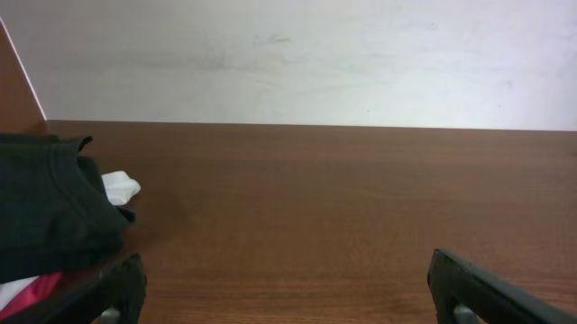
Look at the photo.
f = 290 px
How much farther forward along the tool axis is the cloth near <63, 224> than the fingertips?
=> About 0.130 metres.
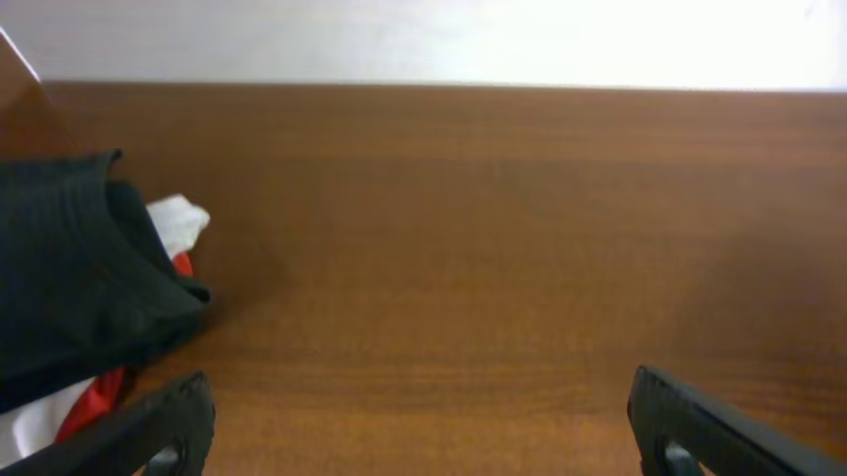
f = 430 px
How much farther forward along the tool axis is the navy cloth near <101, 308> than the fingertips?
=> About 0.145 metres.
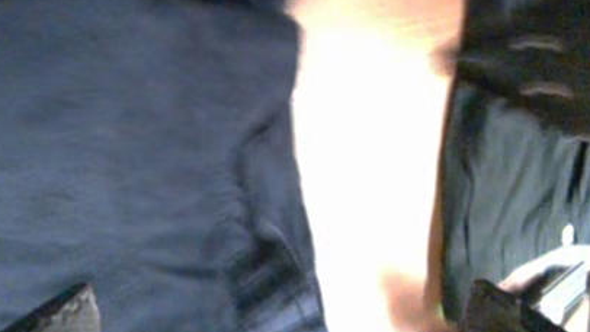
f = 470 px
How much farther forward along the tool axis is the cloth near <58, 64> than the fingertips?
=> About 0.155 metres.
